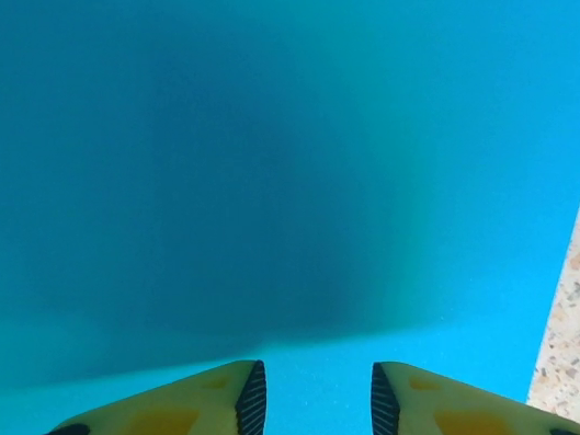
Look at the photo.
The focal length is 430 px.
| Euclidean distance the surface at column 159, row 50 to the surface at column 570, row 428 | 10 centimeters. |
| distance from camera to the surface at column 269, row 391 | 11 centimeters. |
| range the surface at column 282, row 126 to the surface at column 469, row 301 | 6 centimeters. |
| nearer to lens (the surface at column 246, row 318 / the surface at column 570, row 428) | The surface at column 570, row 428. |
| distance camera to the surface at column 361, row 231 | 10 centimeters. |
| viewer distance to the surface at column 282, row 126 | 9 centimeters. |
